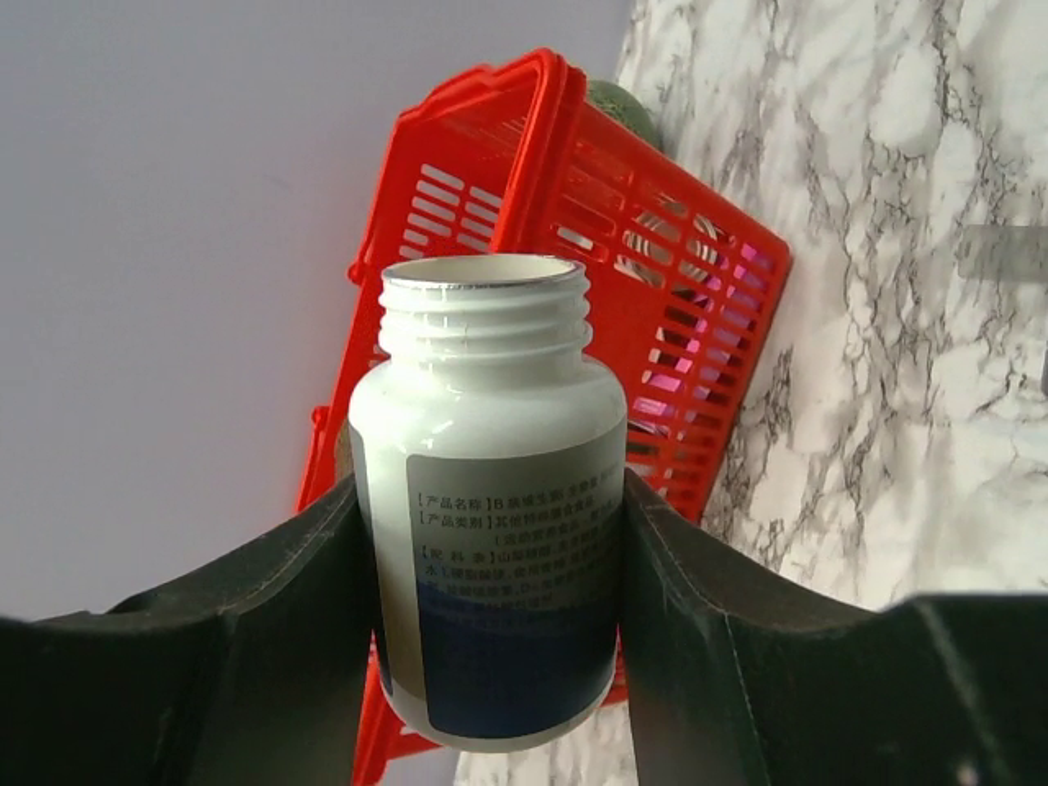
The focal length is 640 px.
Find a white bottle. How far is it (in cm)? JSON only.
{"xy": [488, 426], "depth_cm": 9.3}
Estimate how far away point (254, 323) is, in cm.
60.9
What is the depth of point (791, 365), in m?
0.45
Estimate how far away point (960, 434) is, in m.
0.35
